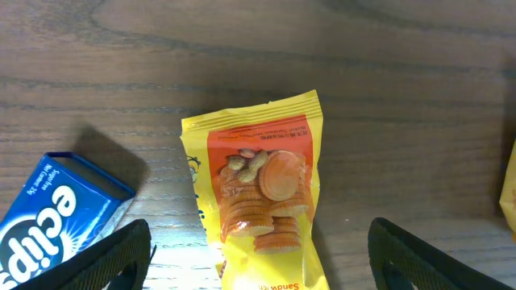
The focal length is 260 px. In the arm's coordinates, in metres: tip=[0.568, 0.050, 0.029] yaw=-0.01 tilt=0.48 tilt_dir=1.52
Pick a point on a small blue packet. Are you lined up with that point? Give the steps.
Small blue packet: at (72, 202)
Where the gripper would land: (254, 232)
Error right in the image ≈ -0.076 m
Error up in the image ≈ 0.010 m
Image right, in the arm's axes = (cos(yaw), sin(yaw)) = (cos(-0.01), sin(-0.01)) = (1.000, -0.010)
Image up, in the arm's axes = (-sin(yaw), cos(yaw)) = (0.010, 1.000)
Move = error right · image right + error up · image up = -0.076 · (1.000, -0.010) + 0.010 · (0.010, 1.000) = (-0.076, 0.011) m
New position = tip + move = (0.568, 0.050) + (-0.076, 0.011) = (0.492, 0.061) m
Length of the move = √((-0.076)² + 0.011²) = 0.077 m
Lined up (within 0.02 m)? 0.077 ≥ 0.02, so no
